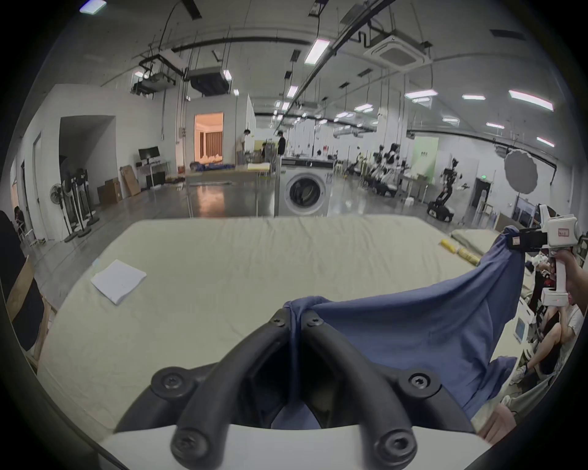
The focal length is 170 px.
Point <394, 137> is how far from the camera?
~5.56 meters

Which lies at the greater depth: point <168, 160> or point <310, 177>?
Point <168, 160>

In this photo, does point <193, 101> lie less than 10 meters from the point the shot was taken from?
Yes

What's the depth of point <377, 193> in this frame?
~4.56 meters

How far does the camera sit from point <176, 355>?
~0.25 meters

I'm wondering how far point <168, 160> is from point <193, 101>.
~2.41 meters

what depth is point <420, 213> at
~3.49 meters

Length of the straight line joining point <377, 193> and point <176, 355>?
~5.27 meters

